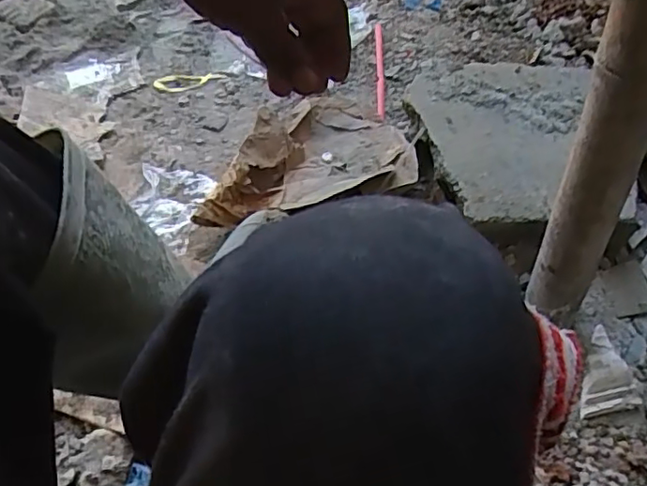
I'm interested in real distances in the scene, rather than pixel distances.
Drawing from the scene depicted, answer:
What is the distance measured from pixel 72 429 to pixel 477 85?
2.119 ft

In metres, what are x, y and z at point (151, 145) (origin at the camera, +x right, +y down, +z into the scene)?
(-0.253, -0.143, 0.882)

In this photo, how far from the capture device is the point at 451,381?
143mm

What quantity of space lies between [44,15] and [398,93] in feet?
2.16

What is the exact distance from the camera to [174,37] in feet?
3.43

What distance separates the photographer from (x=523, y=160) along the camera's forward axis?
2.425ft

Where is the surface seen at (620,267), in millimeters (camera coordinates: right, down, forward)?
(373, 31, 755)

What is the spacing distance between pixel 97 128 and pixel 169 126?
0.371 ft

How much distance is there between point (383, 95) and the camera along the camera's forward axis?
901 mm

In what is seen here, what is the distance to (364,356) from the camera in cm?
14.2

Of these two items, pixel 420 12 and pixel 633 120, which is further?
pixel 420 12

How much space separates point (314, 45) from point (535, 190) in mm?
439

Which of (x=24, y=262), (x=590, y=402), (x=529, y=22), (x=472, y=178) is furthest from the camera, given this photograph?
(x=529, y=22)

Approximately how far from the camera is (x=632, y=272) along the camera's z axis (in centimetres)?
75.6

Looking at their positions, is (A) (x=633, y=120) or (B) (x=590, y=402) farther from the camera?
(B) (x=590, y=402)

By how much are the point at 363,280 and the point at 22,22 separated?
3.723 feet

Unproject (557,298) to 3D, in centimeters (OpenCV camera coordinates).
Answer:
(25.0, 6.0, 64.1)

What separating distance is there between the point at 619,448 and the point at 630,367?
0.347 ft

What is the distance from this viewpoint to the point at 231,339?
0.504ft

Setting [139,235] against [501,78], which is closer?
[139,235]

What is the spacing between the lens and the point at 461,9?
3.319 ft

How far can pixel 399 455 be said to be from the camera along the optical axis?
141 mm

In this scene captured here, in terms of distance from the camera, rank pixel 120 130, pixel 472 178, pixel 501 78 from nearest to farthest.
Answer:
pixel 472 178, pixel 501 78, pixel 120 130
